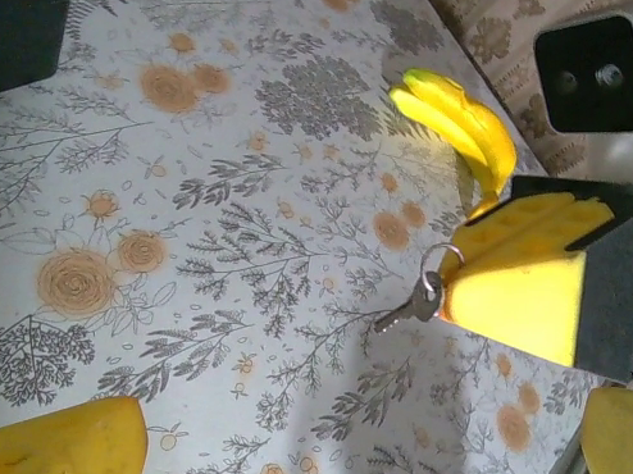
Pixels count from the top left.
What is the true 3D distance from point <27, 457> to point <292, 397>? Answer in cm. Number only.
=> 26.8
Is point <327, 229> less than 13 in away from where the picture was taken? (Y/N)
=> N
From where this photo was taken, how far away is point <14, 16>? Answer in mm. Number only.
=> 278
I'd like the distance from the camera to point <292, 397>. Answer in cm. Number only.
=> 33.1
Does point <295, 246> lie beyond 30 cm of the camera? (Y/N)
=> Y
